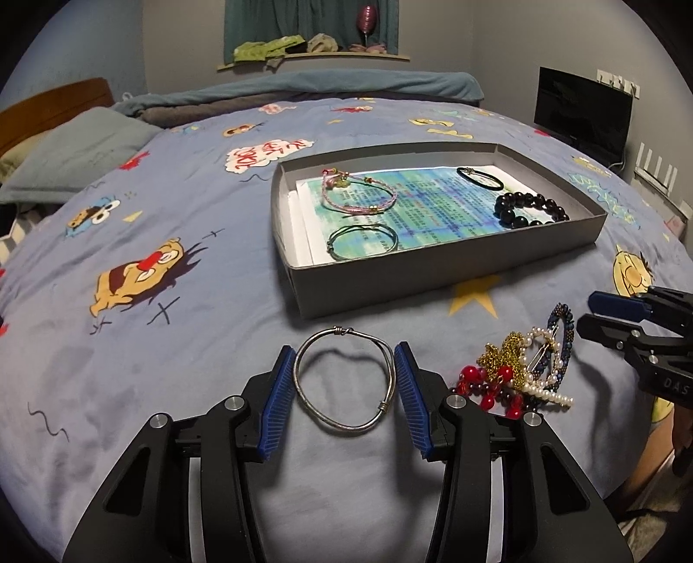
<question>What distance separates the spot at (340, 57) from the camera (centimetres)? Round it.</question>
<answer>160 centimetres</answer>
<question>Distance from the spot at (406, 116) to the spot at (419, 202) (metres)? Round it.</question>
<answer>0.54 metres</answer>
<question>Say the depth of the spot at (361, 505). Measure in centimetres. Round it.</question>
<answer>9 centimetres</answer>
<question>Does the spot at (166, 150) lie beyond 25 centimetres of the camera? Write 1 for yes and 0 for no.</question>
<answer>1</answer>
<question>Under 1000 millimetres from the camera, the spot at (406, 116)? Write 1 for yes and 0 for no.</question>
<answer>1</answer>
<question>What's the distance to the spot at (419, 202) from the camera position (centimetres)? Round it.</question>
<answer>23 centimetres</answer>
